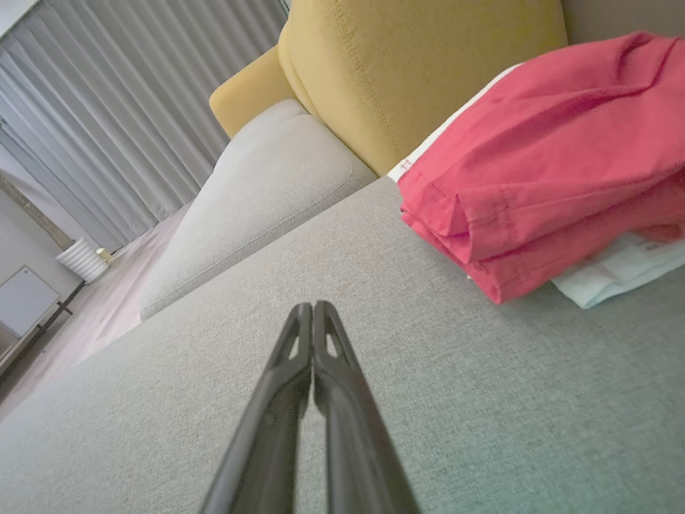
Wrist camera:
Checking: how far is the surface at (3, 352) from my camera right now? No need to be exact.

2064 millimeters or so.

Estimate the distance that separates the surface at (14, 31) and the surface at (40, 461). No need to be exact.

That's roughly 4248 millimeters.

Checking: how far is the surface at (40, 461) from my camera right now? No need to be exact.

It's 297 millimeters away.

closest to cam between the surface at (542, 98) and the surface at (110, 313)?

Pretty sure it's the surface at (542, 98).

